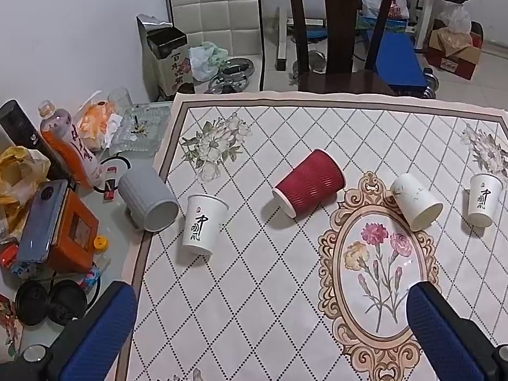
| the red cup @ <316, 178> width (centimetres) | 7.2 |
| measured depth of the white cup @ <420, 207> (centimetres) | 51.5 |
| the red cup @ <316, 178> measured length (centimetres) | 11.9 |
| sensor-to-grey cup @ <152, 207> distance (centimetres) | 52.6 |
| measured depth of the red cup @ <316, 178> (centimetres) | 55.0 |
